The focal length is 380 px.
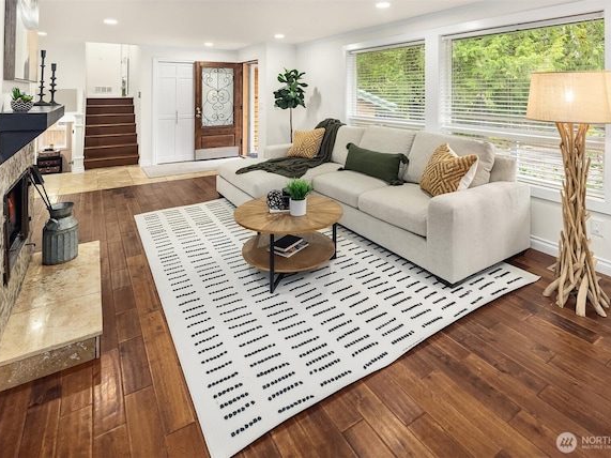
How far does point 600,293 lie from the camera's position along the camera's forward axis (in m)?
2.44

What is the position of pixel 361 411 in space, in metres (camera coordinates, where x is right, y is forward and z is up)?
(0.24, 1.64, -0.79)

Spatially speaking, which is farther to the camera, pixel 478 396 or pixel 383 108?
pixel 383 108

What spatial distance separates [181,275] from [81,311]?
873mm

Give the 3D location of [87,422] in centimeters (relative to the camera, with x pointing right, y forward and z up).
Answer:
(-91, 159, -81)

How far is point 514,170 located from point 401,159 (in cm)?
105

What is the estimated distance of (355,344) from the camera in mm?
2075

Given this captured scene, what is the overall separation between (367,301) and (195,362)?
1151 millimetres

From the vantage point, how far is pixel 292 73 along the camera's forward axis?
241 inches

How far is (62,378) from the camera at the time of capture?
185cm

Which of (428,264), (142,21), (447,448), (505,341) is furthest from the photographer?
(142,21)

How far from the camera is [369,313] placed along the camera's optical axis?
2375 mm

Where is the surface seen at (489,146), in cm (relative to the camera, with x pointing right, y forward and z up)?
(155, 314, 70)

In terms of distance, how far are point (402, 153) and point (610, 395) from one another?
273cm

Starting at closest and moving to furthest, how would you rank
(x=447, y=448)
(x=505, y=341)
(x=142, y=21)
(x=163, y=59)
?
(x=447, y=448) < (x=505, y=341) < (x=142, y=21) < (x=163, y=59)

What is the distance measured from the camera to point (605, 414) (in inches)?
62.5

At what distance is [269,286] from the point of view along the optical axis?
8.93 ft

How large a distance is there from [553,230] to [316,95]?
426 centimetres

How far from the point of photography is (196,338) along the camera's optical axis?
2137mm

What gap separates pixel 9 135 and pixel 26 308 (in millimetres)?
958

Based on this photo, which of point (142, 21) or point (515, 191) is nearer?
point (515, 191)

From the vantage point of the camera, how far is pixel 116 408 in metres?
1.66

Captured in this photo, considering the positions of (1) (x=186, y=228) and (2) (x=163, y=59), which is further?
(2) (x=163, y=59)
